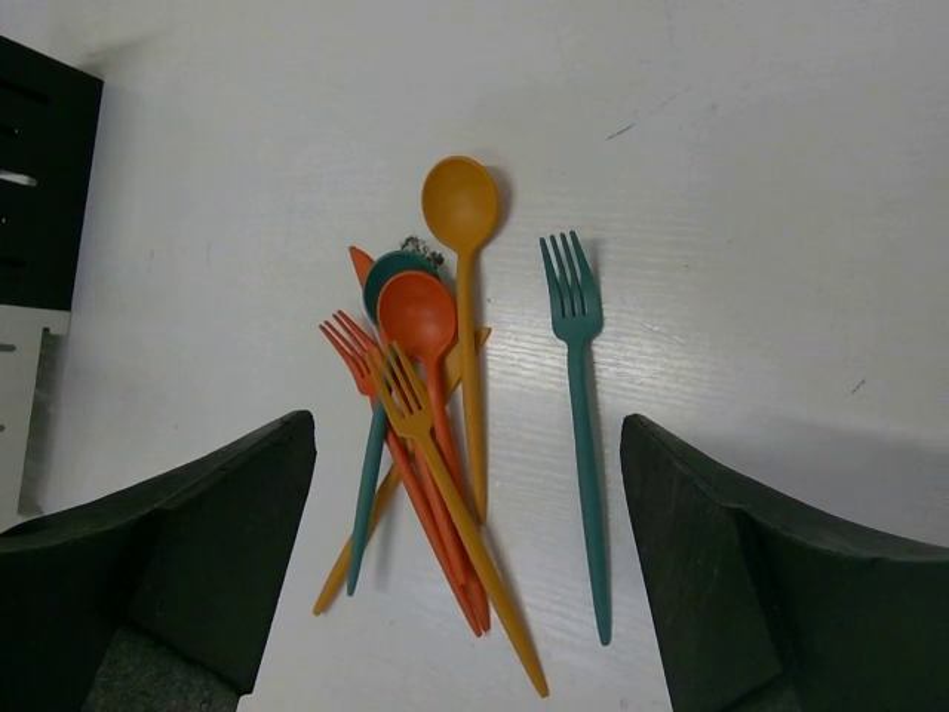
Query: With fingertips that can travel 300 millimeters in a straight line, would the gripper fail to reach the yellow spoon seen at x=460, y=193?
A) No B) Yes
Result: A
Query: Would the fingers be to the right of the teal fork seen at x=571, y=282 in this picture?
A) Yes B) No
Result: B
